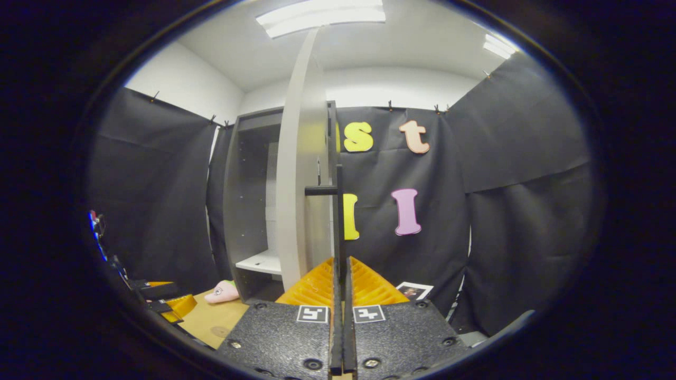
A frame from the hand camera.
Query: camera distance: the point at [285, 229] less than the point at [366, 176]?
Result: Yes.
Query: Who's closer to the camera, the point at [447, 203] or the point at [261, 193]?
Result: The point at [261, 193].
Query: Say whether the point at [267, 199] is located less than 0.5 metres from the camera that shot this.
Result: No.
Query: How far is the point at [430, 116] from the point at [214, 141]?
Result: 1.739 metres.
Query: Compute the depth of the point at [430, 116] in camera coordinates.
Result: 1.000 metres.
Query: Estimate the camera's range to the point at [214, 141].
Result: 1.079 metres.
